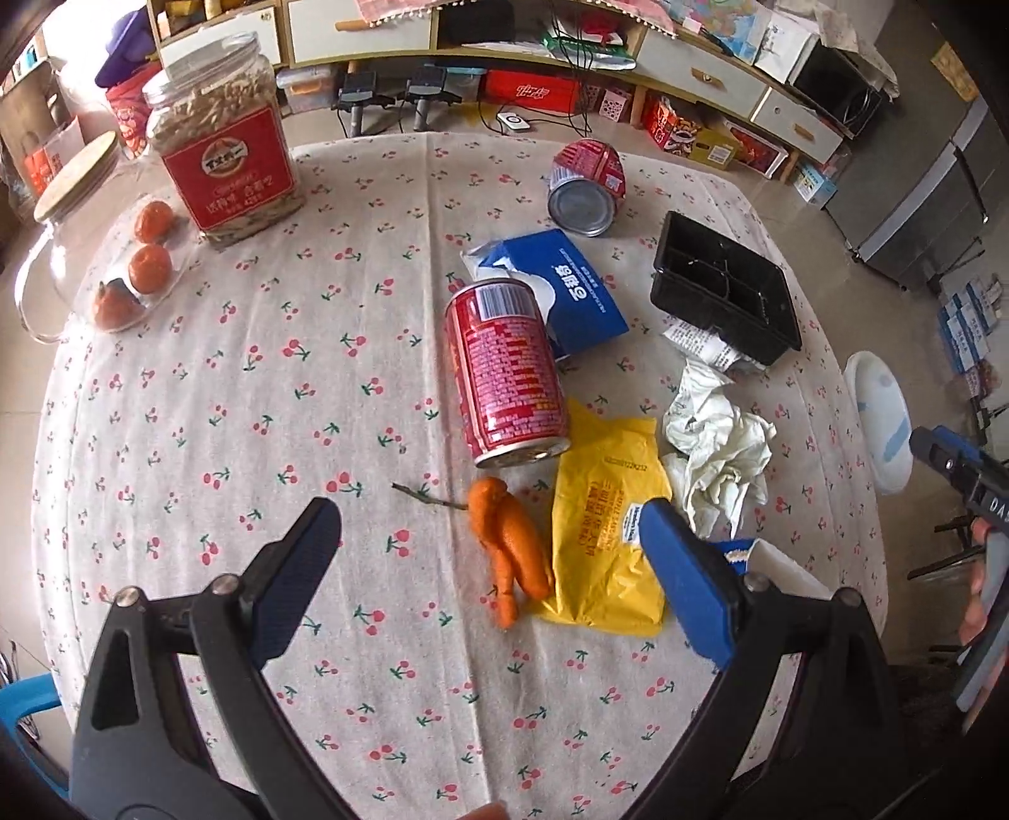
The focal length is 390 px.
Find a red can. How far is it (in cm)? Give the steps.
Location: (502, 360)
Edges: (456, 381), (553, 361)
Size in pixels = √((553 − 456)² + (381 − 361)²) = 99 px
True size ≈ 4.7 cm
Depth = focal length × true size / size in pixels = 390 × 4.7 / 99 = 18.5 cm
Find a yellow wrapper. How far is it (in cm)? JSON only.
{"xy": [611, 471], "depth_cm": 20.0}
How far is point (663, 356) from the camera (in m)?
0.248
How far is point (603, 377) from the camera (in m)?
0.235
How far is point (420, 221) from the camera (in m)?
0.258
